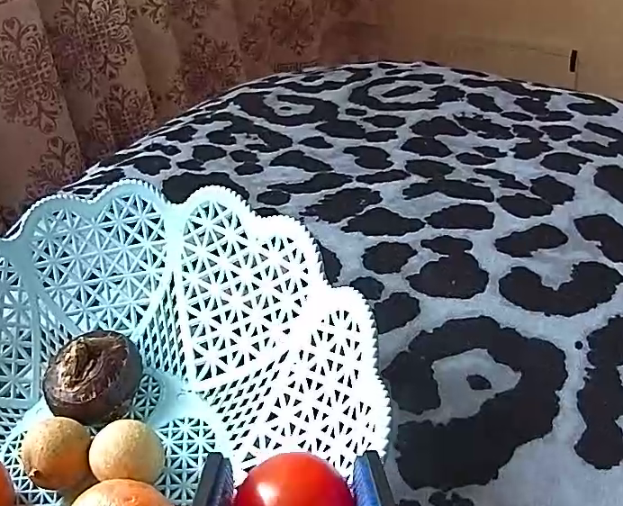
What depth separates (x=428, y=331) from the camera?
0.738 feet

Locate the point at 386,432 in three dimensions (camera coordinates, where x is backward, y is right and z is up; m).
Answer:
(-0.131, 0.019, -0.044)

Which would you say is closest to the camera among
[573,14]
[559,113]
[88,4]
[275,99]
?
[559,113]

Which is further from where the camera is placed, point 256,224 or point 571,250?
point 571,250

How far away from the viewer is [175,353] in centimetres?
22.4

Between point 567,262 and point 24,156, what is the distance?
602mm

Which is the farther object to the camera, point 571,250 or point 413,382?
point 571,250

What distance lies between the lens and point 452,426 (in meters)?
0.19

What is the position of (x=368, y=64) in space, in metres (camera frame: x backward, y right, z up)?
(-0.456, 0.049, 0.163)

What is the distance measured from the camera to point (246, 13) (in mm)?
1091

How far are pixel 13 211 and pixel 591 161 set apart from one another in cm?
62.7

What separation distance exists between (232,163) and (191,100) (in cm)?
69.7

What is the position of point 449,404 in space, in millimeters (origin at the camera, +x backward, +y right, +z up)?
(-198, 52, -56)

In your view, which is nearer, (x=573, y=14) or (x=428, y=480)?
(x=428, y=480)

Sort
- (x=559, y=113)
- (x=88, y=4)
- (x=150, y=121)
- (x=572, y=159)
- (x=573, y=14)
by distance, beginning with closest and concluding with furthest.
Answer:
(x=572, y=159)
(x=559, y=113)
(x=88, y=4)
(x=150, y=121)
(x=573, y=14)

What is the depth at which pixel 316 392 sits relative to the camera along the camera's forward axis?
0.18m

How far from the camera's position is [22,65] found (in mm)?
555

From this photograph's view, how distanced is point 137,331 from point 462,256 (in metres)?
0.15

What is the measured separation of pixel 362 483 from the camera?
0.353 ft

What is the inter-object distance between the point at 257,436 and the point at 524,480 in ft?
0.32

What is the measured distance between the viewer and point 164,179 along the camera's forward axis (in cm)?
33.3

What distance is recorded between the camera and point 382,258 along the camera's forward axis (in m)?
0.26

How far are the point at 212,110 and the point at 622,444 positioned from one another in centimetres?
35.5
